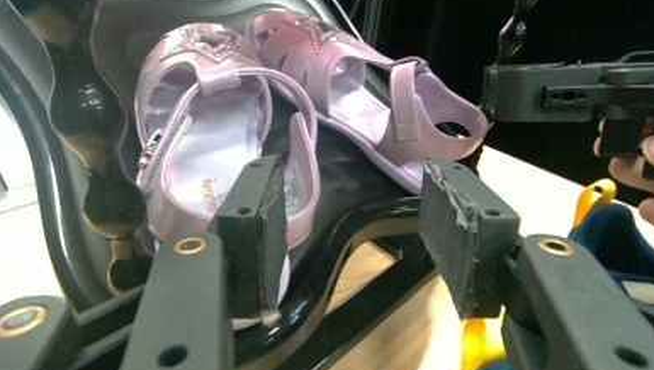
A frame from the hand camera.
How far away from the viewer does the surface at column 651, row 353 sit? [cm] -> 4.7
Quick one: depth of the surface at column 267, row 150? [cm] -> 23.2
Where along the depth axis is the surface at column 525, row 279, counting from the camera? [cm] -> 6.6
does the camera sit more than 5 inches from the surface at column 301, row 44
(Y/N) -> Y
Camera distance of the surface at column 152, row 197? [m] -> 0.119
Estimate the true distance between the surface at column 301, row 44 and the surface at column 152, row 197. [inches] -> 5.8
